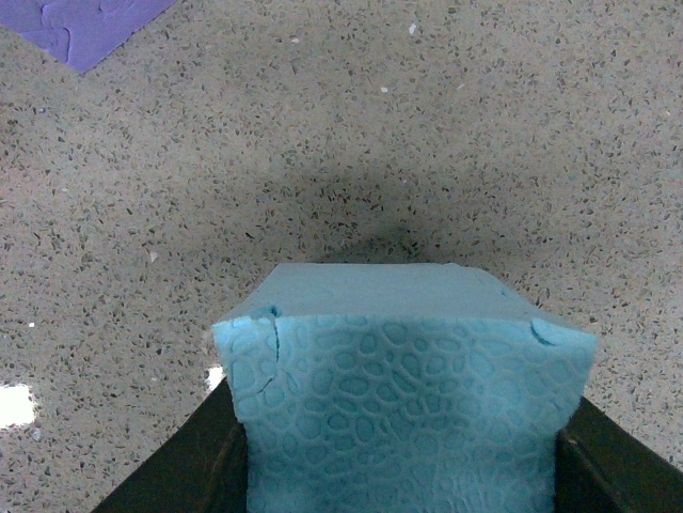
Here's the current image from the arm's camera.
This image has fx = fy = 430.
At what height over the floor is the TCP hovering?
8.8 centimetres
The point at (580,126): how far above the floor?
0.0 centimetres
